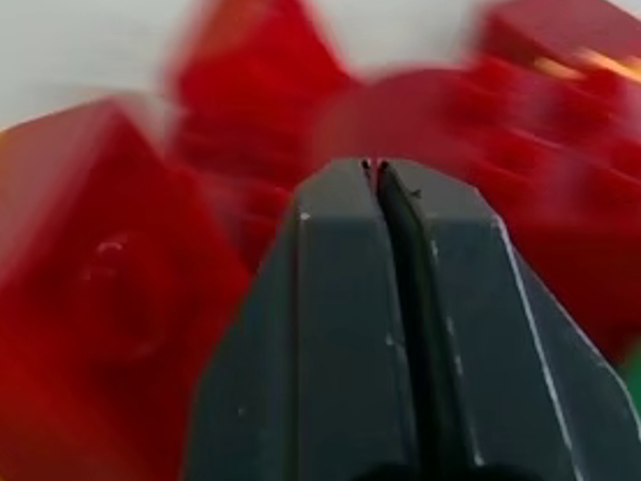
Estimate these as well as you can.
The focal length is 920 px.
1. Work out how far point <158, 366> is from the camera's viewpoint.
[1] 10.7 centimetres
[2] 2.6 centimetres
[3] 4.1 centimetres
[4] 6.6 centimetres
[1]
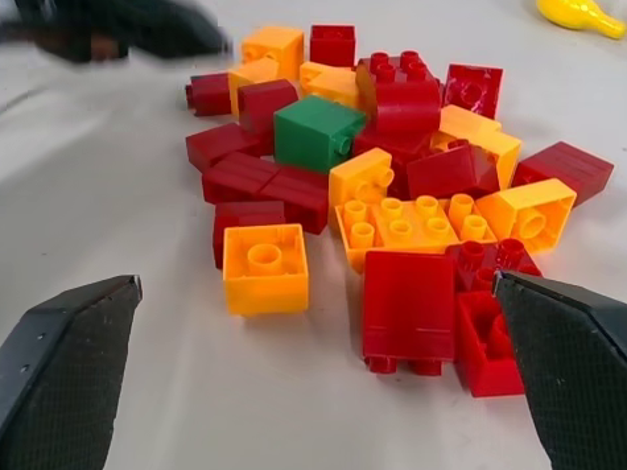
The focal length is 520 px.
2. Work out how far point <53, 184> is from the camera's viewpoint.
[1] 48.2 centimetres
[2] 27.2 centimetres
[2]
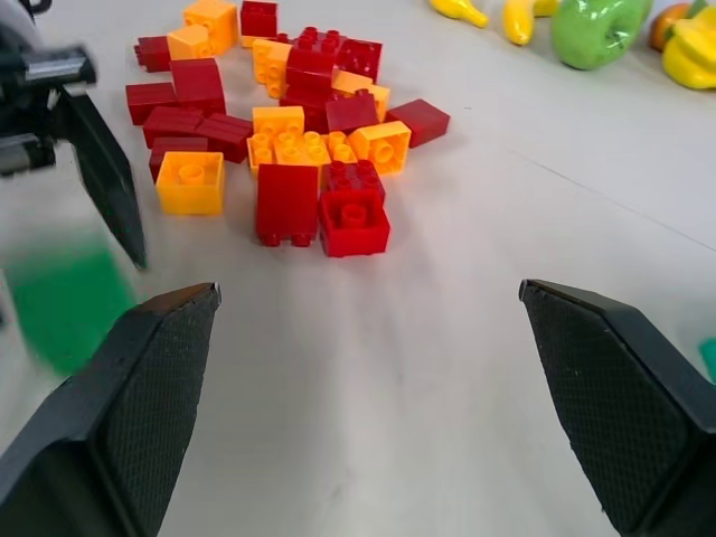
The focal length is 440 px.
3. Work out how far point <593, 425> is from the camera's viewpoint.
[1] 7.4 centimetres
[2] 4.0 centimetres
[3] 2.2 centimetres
[1]
